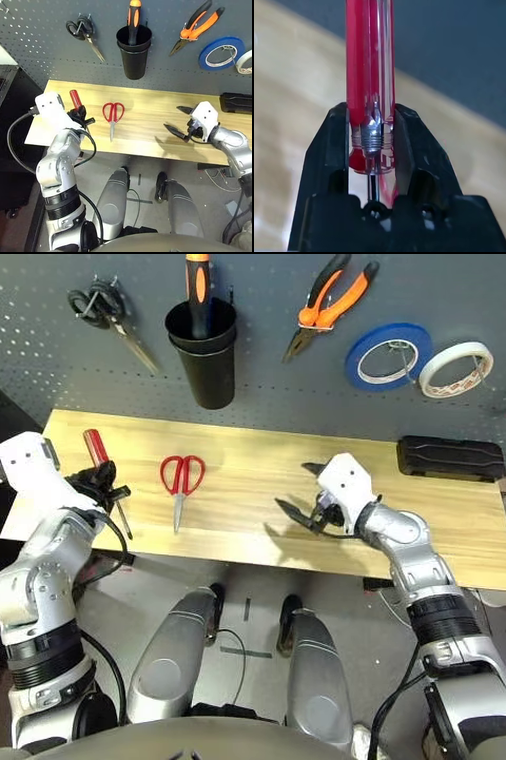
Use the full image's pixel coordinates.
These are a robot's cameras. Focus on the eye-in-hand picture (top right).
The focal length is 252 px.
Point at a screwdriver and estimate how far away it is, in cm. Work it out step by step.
Pixel: (370, 79)
Edge pixels: (346, 94), (394, 94)
Size in pixels = 394 − 346 = 48 px
Actual size ≈ 2.3 cm
Distance from the camera = focal length × actual size / size in pixels = 252 × 2.3 / 48 = 12.1 cm
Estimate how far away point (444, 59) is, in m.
0.31
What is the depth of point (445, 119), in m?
0.34
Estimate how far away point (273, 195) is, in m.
0.24
